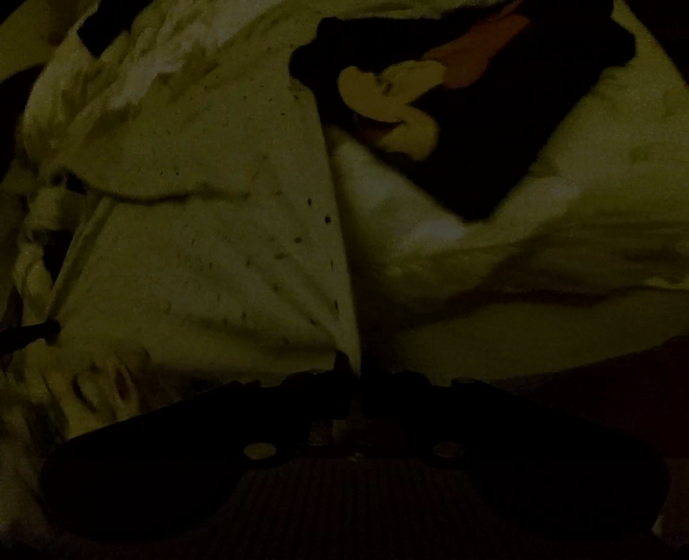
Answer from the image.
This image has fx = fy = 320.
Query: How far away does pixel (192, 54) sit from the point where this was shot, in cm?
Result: 39 cm.
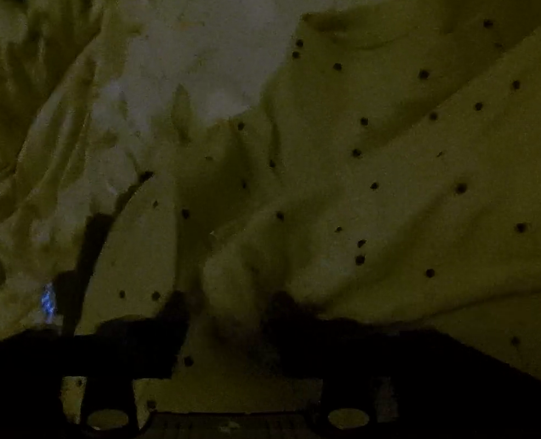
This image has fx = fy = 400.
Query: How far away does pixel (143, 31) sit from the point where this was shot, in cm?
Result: 33 cm.
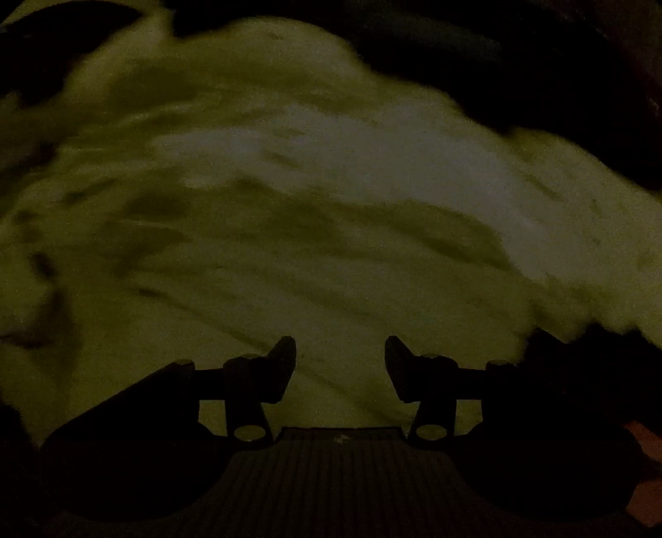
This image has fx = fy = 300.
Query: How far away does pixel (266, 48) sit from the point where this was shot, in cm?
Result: 45 cm.
